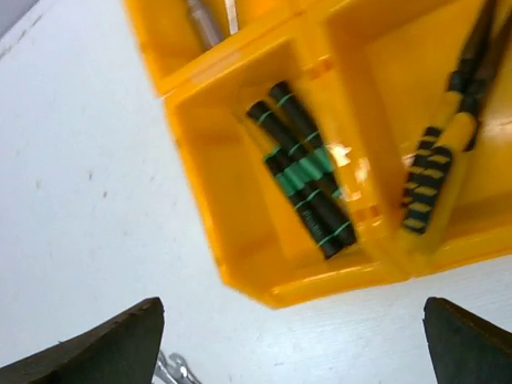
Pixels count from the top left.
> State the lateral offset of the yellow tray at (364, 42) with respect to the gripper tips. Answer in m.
Right: 0.052m.
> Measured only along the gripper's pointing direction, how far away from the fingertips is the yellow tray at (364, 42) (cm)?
22.8cm.
